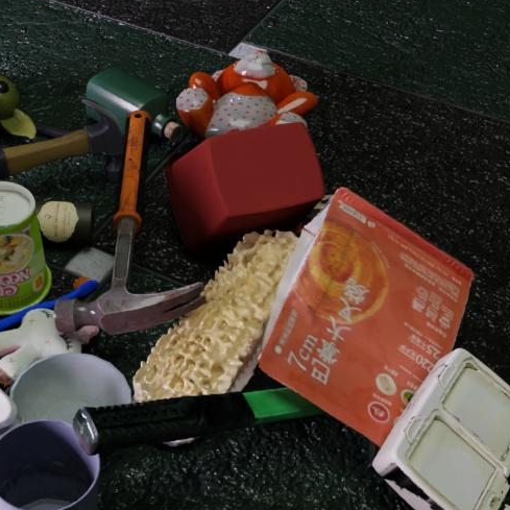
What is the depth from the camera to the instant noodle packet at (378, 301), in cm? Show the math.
Edge pixels: (416, 233), (309, 401)
Actual span parallel to the image plane ≈ 18.1 cm
Span in pixels = √((416 − 309)² + (401 − 233)²) = 199 px
Focal length ≈ 960 px
Distance = focal length × actual span / span in pixels = 960 × 18.1 / 199 = 87.3 cm
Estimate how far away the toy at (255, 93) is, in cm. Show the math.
Edge pixels: (176, 105), (306, 83)
Actual span parallel to the image plane ≈ 16.5 cm
Span in pixels = √((306 − 176)² + (105 − 83)²) = 132 px
Distance = focal length × actual span / span in pixels = 960 × 16.5 / 132 = 120.0 cm
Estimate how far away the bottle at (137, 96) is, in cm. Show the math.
Edge pixels: (86, 83), (181, 128)
Actual span parallel to the image plane ≈ 13.1 cm
Span in pixels = √((181 − 86)² + (128 − 83)²) = 105 px
Distance = focal length × actual span / span in pixels = 960 × 13.1 / 105 = 119.8 cm
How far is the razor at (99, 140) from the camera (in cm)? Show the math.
Edge pixels: (37, 124), (123, 157)
Actual span parallel to the image plane ≈ 11.3 cm
Span in pixels = √((123 − 37)² + (157 − 124)²) = 92 px
Distance = focal length × actual span / span in pixels = 960 × 11.3 / 92 = 117.9 cm
